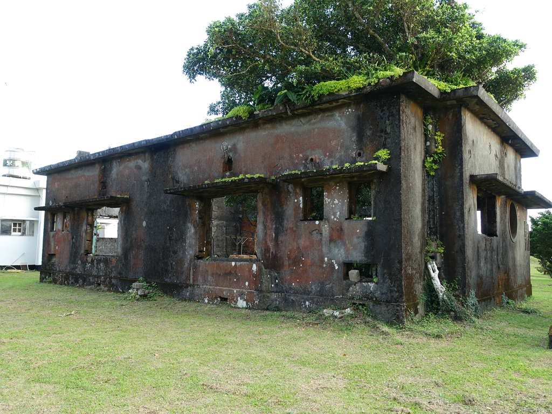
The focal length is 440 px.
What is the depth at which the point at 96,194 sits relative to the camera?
519 inches

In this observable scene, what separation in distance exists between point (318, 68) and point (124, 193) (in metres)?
6.35

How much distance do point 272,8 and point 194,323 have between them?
6810 mm

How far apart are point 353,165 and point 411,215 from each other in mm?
1309

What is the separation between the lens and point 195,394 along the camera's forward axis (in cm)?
416

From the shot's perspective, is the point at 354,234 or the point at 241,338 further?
the point at 354,234

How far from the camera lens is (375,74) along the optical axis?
763 cm

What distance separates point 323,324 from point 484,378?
3.02 meters

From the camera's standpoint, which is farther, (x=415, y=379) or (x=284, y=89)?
(x=284, y=89)

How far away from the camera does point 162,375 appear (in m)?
4.71

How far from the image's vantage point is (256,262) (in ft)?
29.5

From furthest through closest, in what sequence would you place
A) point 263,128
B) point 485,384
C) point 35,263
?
point 35,263
point 263,128
point 485,384

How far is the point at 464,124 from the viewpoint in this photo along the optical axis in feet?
26.9

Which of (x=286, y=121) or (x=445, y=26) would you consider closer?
(x=286, y=121)

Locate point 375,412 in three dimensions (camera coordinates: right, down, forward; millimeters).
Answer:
(850, 1753, 3783)

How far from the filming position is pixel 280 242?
28.5 feet

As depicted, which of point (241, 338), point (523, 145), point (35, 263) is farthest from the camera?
point (35, 263)

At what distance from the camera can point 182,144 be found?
1084cm

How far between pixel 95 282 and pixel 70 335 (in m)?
6.24

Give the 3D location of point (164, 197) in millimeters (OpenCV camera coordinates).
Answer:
(-2792, -235, 11047)

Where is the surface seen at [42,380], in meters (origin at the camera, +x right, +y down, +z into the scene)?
(-2.39, 1.77, 4.53)

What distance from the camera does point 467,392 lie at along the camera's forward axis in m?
4.25

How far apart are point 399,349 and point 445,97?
461 cm
